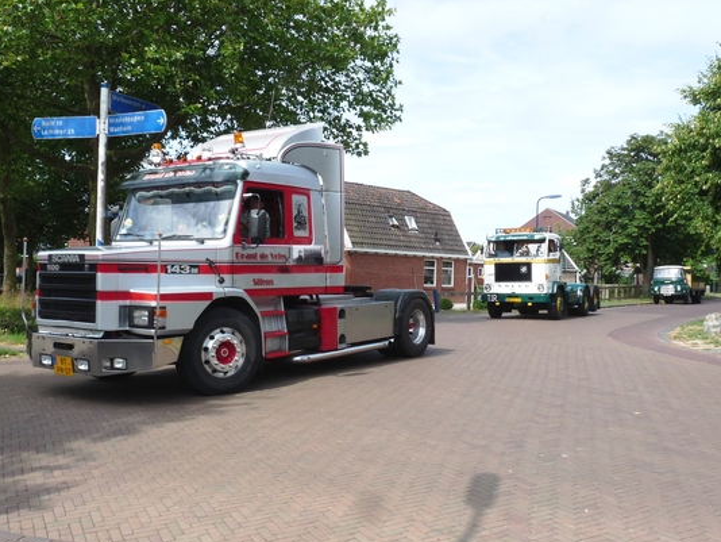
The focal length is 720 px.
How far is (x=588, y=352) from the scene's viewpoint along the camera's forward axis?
581 inches

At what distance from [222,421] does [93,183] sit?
1319 cm

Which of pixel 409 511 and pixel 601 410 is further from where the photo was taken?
pixel 601 410

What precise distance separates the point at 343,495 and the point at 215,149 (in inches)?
284

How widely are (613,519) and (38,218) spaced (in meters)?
37.9

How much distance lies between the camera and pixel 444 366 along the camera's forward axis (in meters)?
12.1

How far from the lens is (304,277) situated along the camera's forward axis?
10526mm

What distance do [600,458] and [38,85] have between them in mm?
17369

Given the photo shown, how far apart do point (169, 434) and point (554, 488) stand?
3.73 metres

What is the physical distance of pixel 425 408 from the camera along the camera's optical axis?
8.42m

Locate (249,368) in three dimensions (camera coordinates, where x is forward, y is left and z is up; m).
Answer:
(9.40, 1.45, -1.27)

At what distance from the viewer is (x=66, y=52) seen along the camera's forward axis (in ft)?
53.0

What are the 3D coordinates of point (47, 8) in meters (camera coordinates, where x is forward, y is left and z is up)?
(14.65, 6.38, 5.35)

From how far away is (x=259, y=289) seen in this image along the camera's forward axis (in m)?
9.76

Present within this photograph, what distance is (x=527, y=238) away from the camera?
24382 millimetres

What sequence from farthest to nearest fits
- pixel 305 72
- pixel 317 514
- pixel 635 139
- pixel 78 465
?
pixel 635 139 > pixel 305 72 > pixel 78 465 > pixel 317 514

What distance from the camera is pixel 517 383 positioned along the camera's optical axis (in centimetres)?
1046

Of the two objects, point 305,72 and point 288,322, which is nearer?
point 288,322

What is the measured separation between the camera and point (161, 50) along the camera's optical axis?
51.9 feet

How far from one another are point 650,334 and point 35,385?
1573cm

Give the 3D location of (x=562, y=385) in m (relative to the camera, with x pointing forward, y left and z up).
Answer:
(10.30, -2.87, -1.63)

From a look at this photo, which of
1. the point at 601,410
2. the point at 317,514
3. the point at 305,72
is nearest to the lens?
the point at 317,514

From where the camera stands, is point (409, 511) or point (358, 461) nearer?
point (409, 511)
